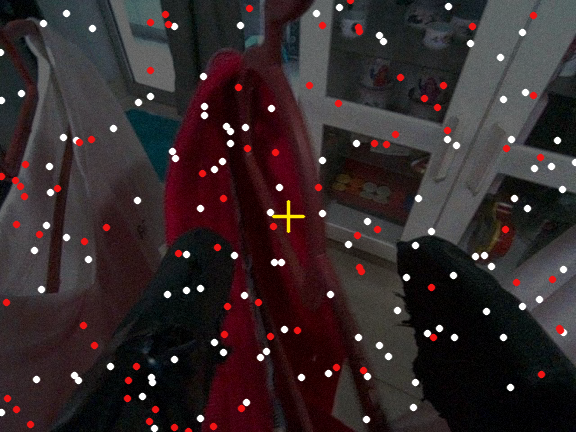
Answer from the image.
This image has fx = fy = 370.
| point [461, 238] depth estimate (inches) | 34 |
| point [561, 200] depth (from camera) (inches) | 28 |
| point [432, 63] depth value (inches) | 26 |
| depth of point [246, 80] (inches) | 5 |
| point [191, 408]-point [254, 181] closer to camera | point [191, 408] |
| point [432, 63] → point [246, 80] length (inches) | 25 |
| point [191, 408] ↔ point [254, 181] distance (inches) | 4 |
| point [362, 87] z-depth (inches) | 32 |
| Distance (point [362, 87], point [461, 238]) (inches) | 17 |
